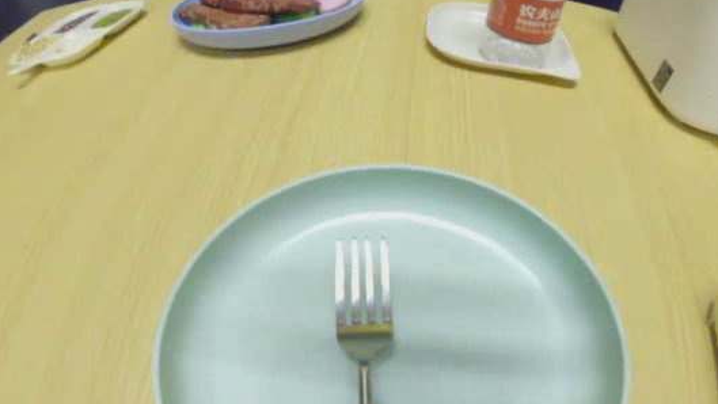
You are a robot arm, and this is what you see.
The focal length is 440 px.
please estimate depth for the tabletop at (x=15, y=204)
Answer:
About 25.3 cm.
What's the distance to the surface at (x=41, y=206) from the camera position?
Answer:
I'd estimate 25.1 cm.
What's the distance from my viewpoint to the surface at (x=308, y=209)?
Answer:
Roughly 22.3 cm from the viewpoint.
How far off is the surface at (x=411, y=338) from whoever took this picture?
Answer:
18.9 cm or so.
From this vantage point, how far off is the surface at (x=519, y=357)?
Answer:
Depth: 17.9 cm.
